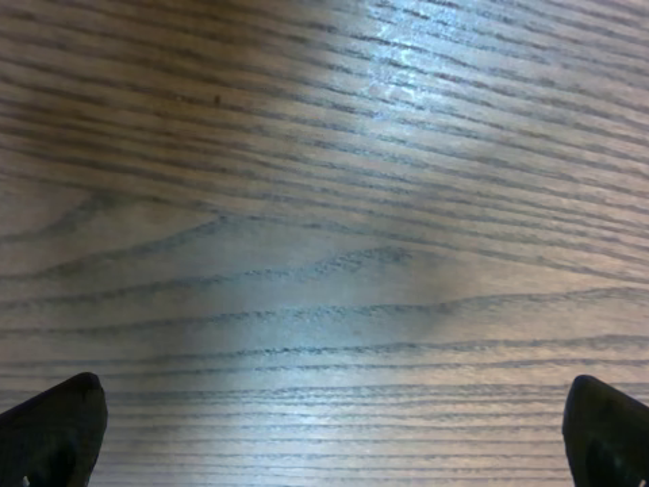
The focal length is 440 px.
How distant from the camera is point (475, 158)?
12.1 cm

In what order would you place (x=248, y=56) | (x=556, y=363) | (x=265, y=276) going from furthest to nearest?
(x=556, y=363), (x=265, y=276), (x=248, y=56)

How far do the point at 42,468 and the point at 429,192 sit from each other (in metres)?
0.106

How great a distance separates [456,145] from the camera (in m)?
0.119

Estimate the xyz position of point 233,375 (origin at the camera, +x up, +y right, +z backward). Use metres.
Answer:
(-0.044, -0.030, -0.146)

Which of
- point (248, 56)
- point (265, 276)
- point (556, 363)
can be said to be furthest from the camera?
point (556, 363)

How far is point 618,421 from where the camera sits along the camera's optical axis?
74 millimetres

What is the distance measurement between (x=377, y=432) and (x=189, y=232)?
100mm

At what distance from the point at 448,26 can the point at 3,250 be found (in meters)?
0.134

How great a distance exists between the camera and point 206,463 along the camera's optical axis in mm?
163

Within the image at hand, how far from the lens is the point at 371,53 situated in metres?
0.108

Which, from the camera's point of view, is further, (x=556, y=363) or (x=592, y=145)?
(x=556, y=363)

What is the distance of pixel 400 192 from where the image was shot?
123mm

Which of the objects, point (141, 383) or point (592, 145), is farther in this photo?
point (141, 383)

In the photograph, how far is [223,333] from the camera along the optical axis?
0.139 m

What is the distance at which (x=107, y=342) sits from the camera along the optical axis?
0.453 ft

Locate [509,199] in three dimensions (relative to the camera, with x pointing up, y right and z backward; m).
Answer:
(0.013, 0.053, -0.126)

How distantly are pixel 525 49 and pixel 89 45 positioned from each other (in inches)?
4.18

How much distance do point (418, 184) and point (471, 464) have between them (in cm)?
11.9

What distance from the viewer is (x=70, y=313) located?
5.23 inches

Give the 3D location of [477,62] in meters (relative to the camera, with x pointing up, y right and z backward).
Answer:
(0.046, 0.039, -0.110)

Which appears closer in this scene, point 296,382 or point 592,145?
point 592,145

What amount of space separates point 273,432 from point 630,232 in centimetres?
13.5
